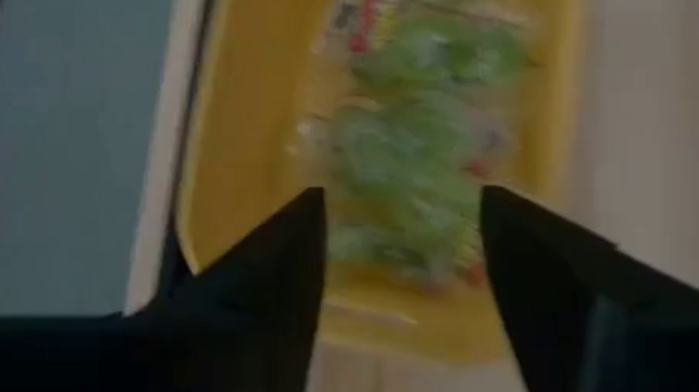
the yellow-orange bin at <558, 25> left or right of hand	right
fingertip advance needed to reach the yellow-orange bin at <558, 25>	6.0 centimeters
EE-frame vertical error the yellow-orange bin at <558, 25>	up: 3.1 centimeters
